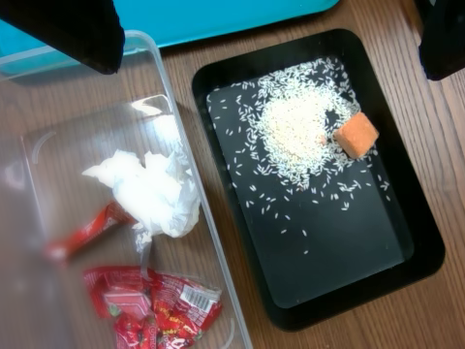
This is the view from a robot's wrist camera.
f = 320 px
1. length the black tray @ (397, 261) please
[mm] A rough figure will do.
276 mm
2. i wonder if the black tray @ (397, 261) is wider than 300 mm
No
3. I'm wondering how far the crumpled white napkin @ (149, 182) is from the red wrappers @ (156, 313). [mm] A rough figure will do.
123 mm
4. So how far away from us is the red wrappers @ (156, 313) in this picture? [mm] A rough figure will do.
292 mm
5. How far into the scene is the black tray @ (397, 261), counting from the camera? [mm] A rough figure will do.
338 mm
